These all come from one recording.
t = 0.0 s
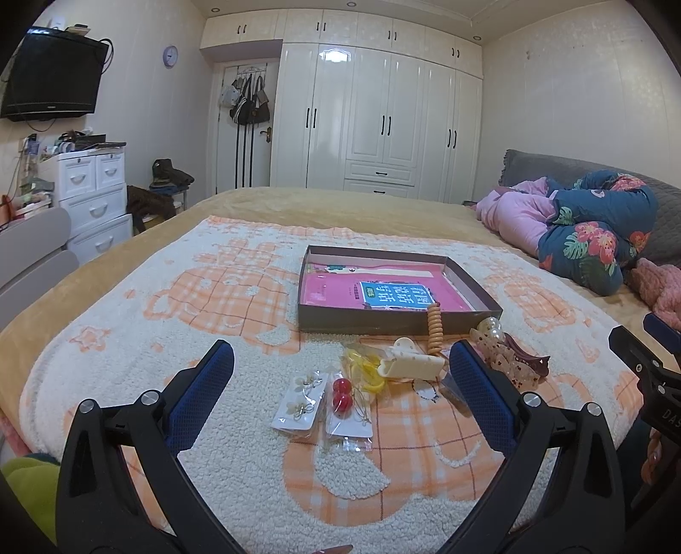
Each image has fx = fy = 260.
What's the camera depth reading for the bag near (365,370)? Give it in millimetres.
The camera is 241 mm from the bag near (365,370).
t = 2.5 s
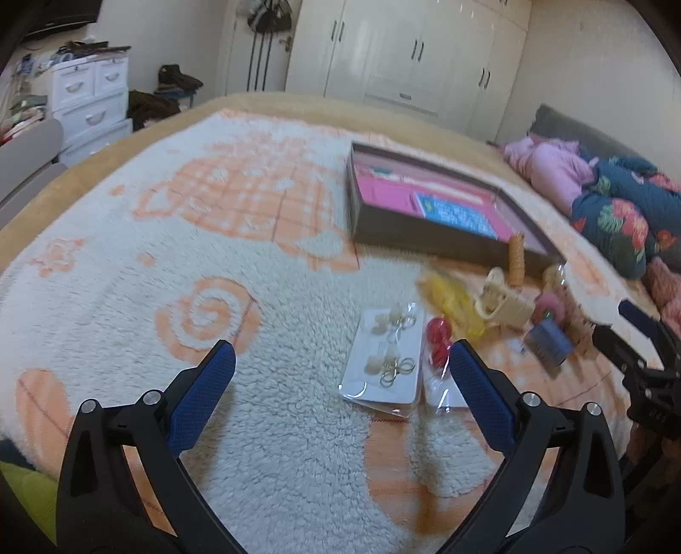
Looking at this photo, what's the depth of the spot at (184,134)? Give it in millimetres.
Close to 390 mm.
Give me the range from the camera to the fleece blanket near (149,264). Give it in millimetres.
I'd estimate 160 mm.
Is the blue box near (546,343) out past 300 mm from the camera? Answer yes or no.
No
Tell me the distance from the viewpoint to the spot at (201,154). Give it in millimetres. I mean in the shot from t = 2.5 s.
Depth: 322 mm.
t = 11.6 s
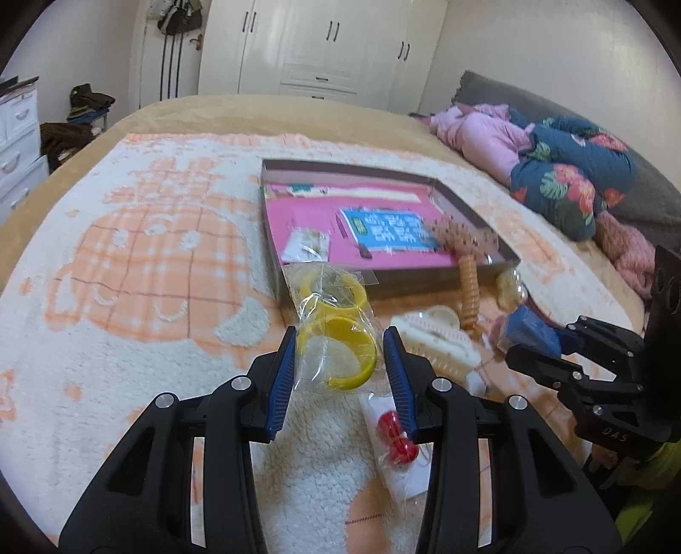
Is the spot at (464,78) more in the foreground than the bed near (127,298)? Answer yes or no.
No
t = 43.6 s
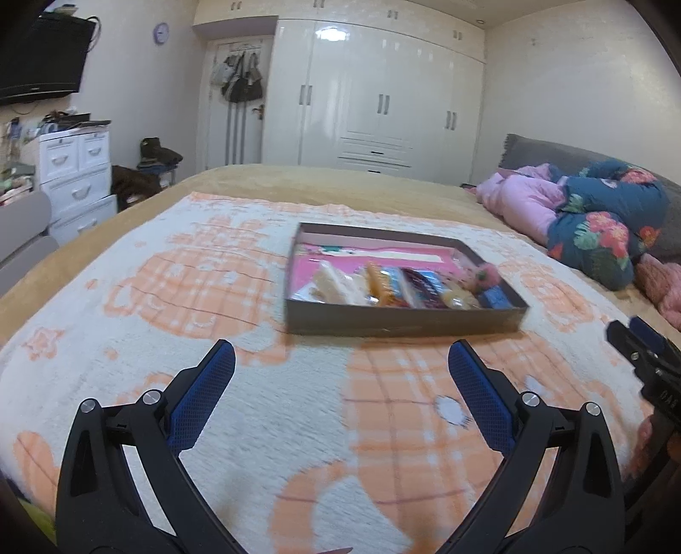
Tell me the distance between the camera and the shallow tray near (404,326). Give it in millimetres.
It's 256 mm away.
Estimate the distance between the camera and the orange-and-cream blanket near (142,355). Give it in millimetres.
It's 176 mm away.
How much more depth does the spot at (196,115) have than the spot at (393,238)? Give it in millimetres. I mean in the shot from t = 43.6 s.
Roughly 2022 mm farther from the camera.
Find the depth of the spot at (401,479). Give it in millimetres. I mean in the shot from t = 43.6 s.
Roughly 124 mm from the viewpoint.
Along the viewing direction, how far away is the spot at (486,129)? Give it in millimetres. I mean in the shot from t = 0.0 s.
Estimated at 2384 mm.
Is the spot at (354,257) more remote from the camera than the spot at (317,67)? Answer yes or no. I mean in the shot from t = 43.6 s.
No
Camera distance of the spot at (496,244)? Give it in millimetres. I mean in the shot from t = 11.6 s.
The depth is 289 mm.
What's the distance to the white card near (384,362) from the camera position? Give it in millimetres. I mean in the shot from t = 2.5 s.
It's about 134 mm away.
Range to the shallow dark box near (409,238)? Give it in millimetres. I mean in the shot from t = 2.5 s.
Roughly 238 mm from the viewpoint.
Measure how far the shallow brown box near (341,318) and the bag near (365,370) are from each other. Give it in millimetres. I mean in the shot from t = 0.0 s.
It's about 89 mm.
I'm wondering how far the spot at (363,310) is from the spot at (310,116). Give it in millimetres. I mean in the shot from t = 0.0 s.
About 2675 mm.
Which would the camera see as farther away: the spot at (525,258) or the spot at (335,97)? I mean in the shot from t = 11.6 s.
The spot at (335,97) is the farther one.
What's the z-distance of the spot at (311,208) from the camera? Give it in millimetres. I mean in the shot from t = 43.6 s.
The depth is 636 mm.
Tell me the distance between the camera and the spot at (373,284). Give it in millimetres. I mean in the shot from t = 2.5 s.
Roughly 201 mm.
